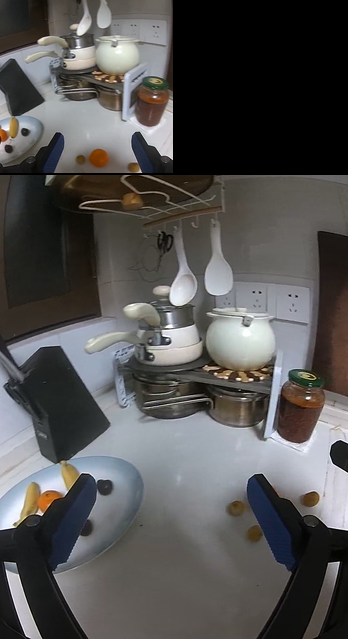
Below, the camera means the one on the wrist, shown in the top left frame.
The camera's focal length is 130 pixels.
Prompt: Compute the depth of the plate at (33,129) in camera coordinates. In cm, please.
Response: 39.3 cm.

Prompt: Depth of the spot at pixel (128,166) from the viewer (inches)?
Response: 10.0 in.

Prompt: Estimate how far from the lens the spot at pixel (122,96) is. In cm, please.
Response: 43.0 cm.

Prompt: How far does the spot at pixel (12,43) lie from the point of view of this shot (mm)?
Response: 540 mm.

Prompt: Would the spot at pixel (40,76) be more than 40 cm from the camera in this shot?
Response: Yes.

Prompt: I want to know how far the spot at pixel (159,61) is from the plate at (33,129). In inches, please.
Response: 20.1 in.

